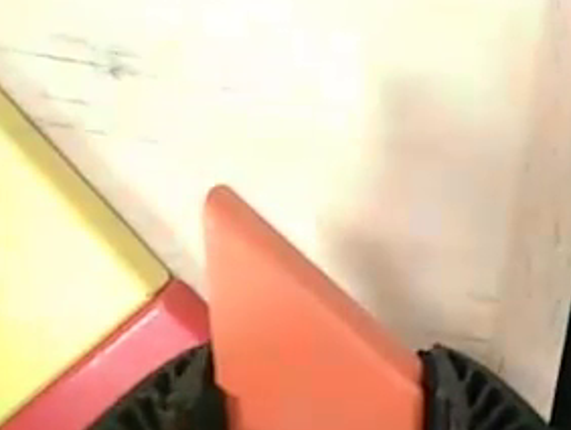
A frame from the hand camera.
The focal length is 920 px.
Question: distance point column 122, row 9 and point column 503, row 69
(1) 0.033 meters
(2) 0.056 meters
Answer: 2

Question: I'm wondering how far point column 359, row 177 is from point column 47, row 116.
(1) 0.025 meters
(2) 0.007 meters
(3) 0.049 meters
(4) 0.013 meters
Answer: 3

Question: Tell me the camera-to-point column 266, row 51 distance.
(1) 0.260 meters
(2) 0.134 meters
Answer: 2

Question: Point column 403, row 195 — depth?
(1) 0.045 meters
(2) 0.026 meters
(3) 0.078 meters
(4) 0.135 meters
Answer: 4

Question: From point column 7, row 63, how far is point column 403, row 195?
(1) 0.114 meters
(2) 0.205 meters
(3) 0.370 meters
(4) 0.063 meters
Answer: 4

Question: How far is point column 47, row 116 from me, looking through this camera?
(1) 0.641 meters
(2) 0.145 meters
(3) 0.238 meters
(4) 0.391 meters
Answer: 2

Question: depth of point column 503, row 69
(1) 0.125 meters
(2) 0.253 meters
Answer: 1

